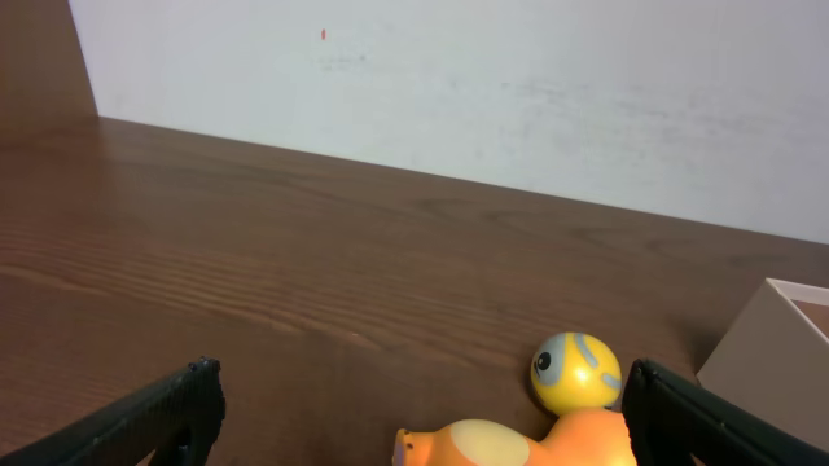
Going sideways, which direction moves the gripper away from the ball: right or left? left
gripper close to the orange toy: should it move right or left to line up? right
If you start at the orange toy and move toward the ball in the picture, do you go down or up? up
